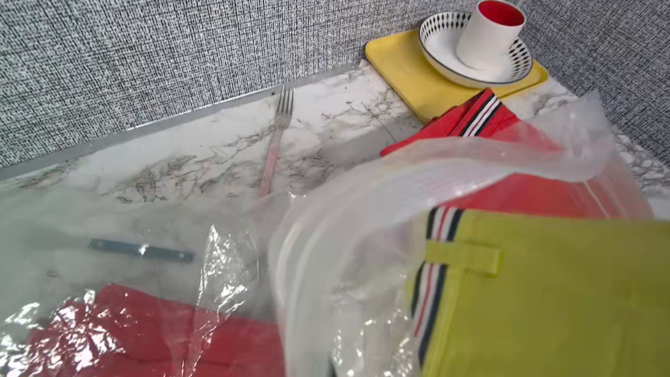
How broad is the cup seen at (495,31)? In cm, please. Return JSON.
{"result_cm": 7.9}
